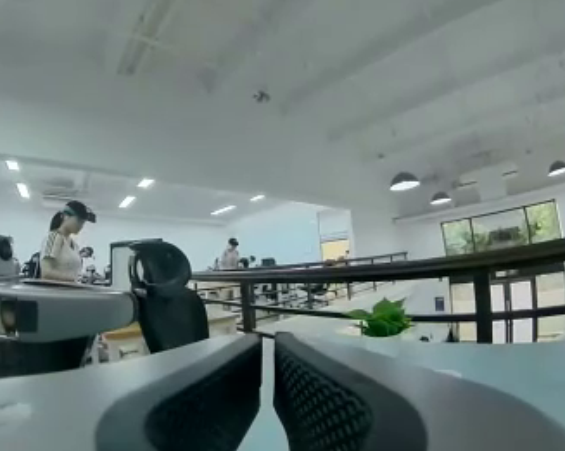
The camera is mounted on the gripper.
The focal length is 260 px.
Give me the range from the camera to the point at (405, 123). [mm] 4872
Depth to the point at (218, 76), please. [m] 3.278
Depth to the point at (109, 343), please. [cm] 109.4
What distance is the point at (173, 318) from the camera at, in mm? 815
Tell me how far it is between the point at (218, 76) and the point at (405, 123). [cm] 376.4
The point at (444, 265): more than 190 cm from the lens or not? no
